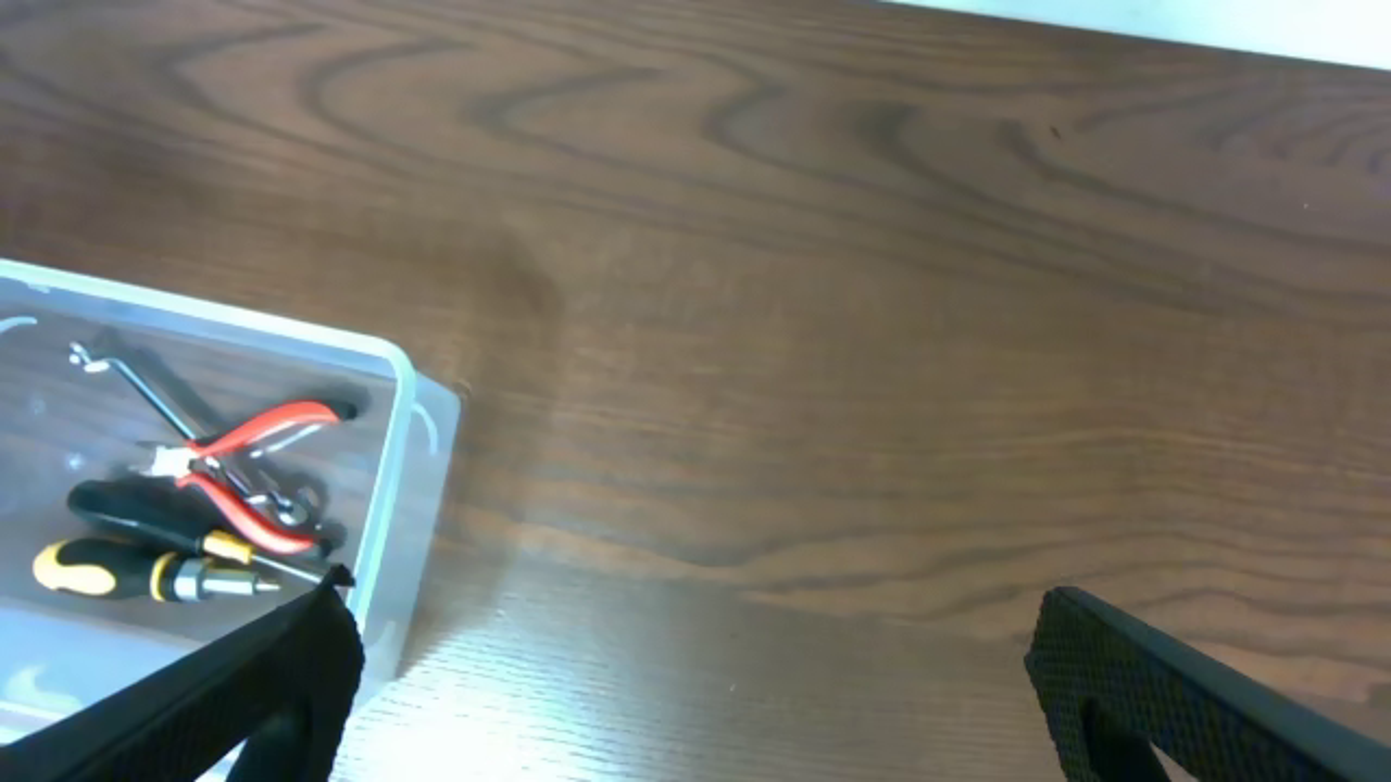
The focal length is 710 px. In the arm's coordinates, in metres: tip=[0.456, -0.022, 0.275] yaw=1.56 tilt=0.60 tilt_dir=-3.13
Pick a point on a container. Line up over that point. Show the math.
Container: at (396, 489)
Spot straight below the gripper: (699, 544)
Gap right in the image ≈ -0.128 m
Gap up in the image ≈ 0.026 m
Image right, in the arm's axes = (cos(yaw), sin(yaw)) = (cos(1.56), sin(1.56)) = (0.011, 1.000)
Image up, in the arm's axes = (-sin(yaw), cos(yaw)) = (-1.000, 0.011)
Move = gap right × image right + gap up × image up = -0.128 × (0.011, 1.000) + 0.026 × (-1.000, 0.011) = (-0.027, -0.128) m
Target = tip + move = (0.456, -0.022) + (-0.027, -0.128) = (0.429, -0.150) m
Distance to move = √((-0.027)² + (-0.128)²) = 0.131 m
Lined up already (within 0.02 m)? 0.131 ≥ 0.02, so no
